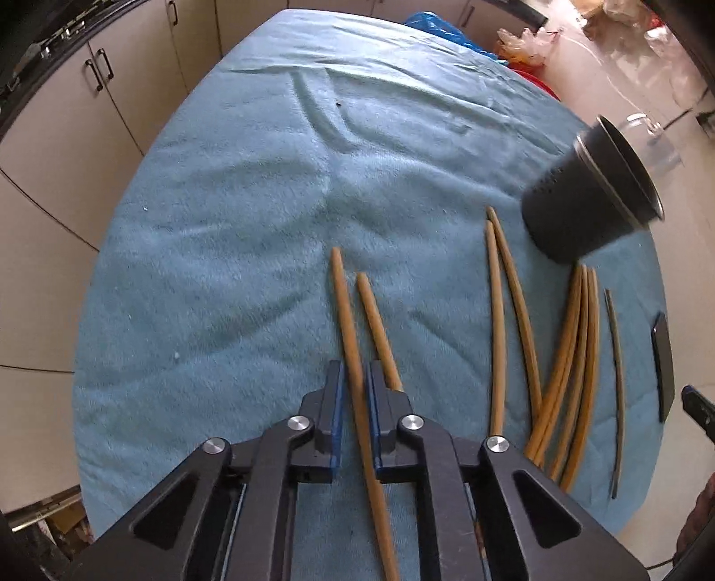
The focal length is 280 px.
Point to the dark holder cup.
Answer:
[586,206]

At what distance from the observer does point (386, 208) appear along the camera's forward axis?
0.503 ft

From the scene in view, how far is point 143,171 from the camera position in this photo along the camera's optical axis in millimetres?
129

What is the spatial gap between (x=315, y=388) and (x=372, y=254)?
7.5cm

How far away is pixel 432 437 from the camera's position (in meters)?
0.071

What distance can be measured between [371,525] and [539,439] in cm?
11.1

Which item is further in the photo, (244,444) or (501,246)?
(501,246)

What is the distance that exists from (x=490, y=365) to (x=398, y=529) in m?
0.109

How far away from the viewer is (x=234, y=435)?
0.359 feet

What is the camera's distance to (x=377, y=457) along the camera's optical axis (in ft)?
0.233

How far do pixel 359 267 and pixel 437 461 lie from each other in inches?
4.00

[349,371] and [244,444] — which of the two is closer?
[244,444]

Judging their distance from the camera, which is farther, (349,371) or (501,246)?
(501,246)

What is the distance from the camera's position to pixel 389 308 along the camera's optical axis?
139 mm

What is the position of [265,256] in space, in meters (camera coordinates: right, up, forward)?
(-0.046, 0.021, 0.133)

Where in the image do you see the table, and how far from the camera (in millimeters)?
(233, 250), 130 millimeters

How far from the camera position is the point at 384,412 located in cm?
8.6

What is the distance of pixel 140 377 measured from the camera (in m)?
0.104

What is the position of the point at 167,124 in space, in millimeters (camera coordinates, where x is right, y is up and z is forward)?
(-143, 132, 141)
